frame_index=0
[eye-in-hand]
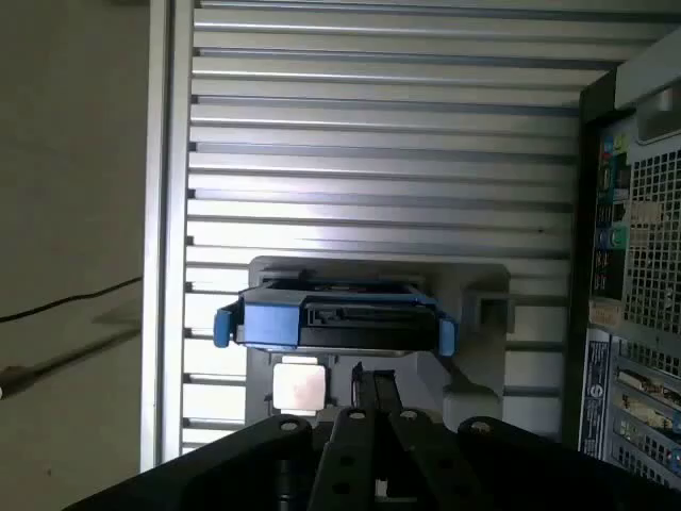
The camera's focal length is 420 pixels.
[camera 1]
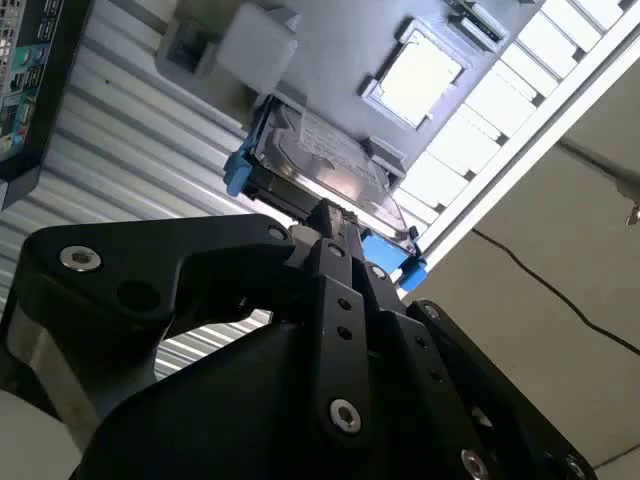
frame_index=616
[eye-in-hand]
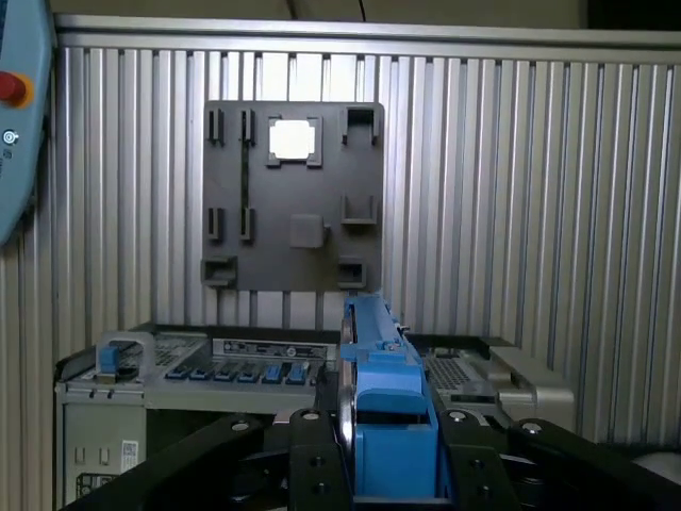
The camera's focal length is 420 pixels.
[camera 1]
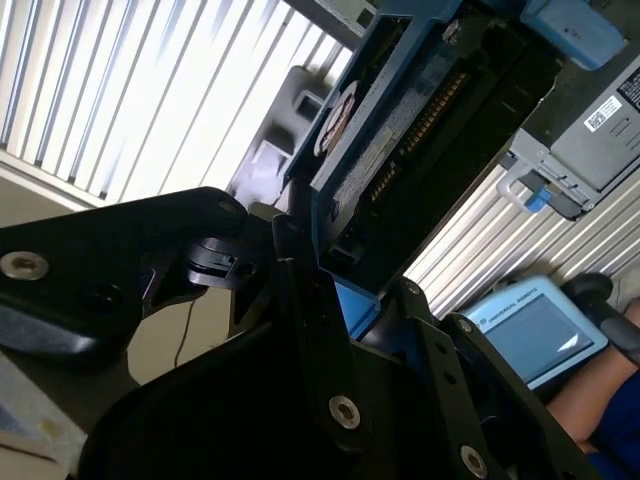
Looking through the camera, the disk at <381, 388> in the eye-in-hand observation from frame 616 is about 118 millimeters away.
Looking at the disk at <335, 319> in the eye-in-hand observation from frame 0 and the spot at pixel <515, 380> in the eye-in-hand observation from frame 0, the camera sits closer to the disk at <335, 319> in the eye-in-hand observation from frame 0.
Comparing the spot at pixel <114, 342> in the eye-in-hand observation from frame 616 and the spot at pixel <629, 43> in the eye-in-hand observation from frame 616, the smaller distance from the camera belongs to the spot at pixel <114, 342> in the eye-in-hand observation from frame 616.
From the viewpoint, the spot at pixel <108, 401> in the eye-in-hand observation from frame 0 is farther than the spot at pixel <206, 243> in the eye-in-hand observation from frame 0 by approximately 846 millimeters.
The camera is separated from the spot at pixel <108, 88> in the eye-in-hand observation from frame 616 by 483 millimeters.
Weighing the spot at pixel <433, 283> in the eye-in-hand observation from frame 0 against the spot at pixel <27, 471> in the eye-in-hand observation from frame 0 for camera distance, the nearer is the spot at pixel <433, 283> in the eye-in-hand observation from frame 0.
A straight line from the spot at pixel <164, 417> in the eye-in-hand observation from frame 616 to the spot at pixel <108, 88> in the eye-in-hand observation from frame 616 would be 375 millimeters long.
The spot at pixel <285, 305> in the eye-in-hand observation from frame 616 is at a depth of 494 millimeters.
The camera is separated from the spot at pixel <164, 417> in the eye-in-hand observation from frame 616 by 363 millimeters.
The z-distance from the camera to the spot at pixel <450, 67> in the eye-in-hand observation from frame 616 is 482 millimeters.
